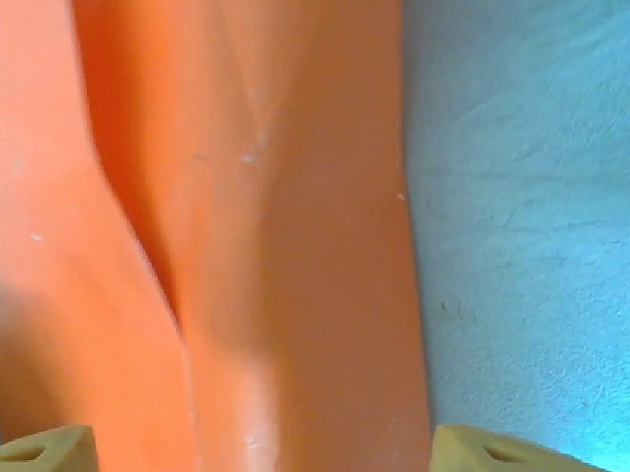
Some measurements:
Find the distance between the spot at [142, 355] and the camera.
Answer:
0.129 meters
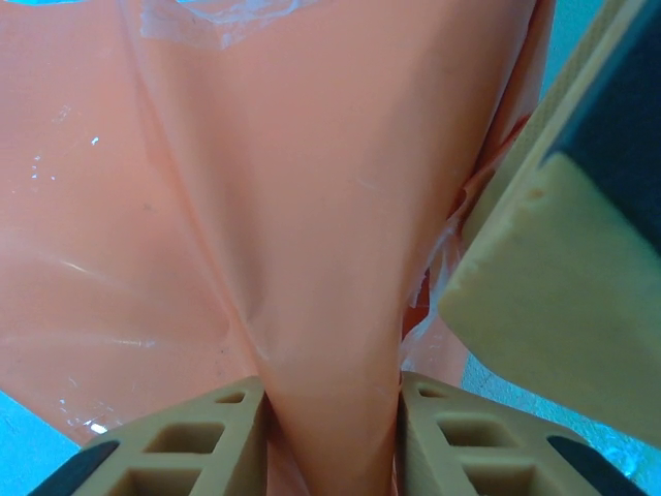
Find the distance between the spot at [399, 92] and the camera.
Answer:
0.084 meters
